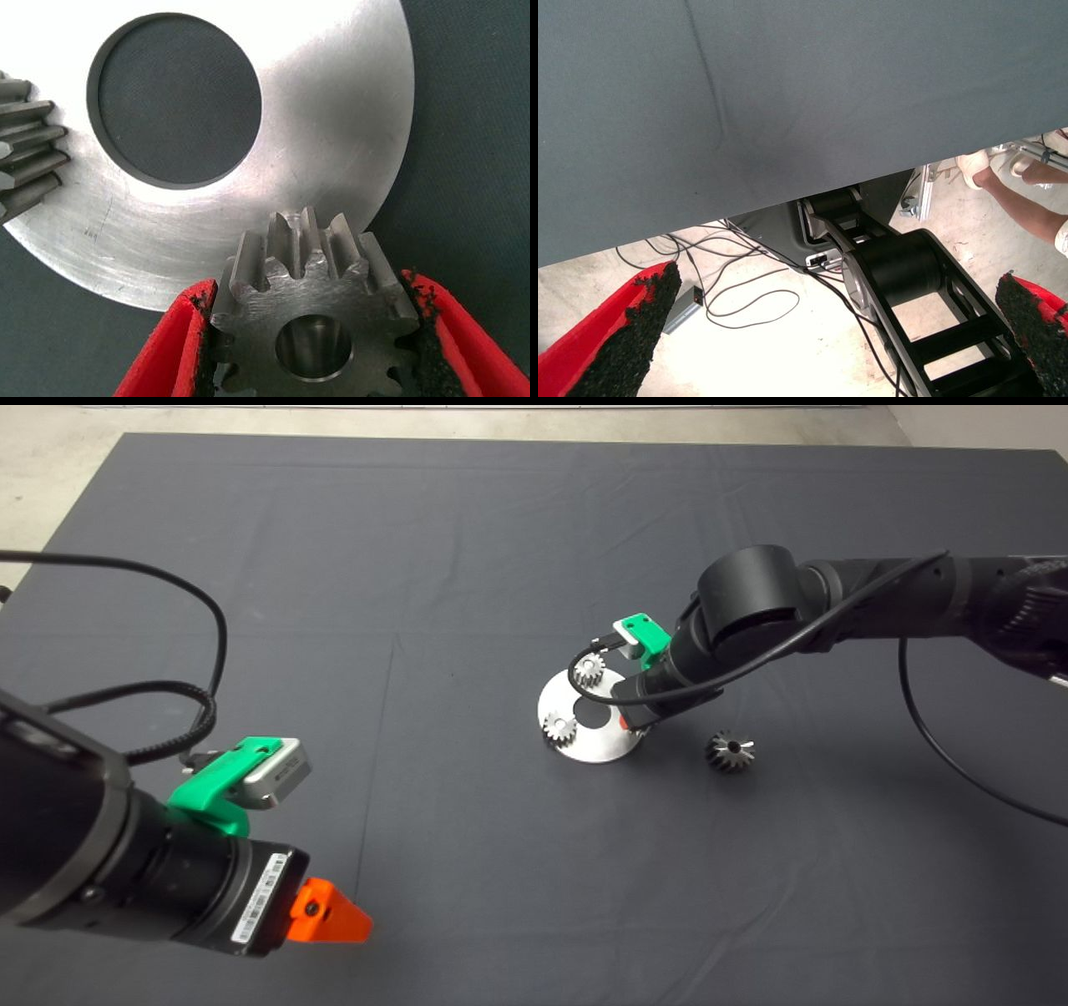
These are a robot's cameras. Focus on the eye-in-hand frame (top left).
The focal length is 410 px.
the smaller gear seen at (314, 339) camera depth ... 3.4 inches.
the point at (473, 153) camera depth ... 4.9 inches.
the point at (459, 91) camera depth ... 4.7 inches.
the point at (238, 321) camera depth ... 3.1 inches.
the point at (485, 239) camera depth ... 5.3 inches.
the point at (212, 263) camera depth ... 5.1 inches.
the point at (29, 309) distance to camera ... 5.8 inches.
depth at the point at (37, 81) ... 4.5 inches.
